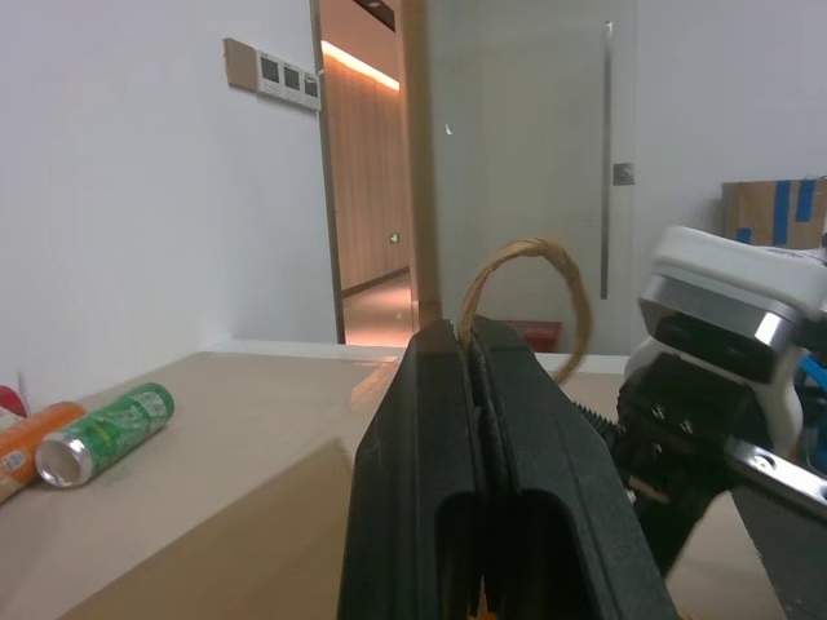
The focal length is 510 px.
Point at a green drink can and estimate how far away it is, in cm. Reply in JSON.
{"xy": [75, 452], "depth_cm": 46.0}
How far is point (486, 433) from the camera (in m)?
0.065
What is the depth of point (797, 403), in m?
0.152
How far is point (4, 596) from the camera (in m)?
0.335
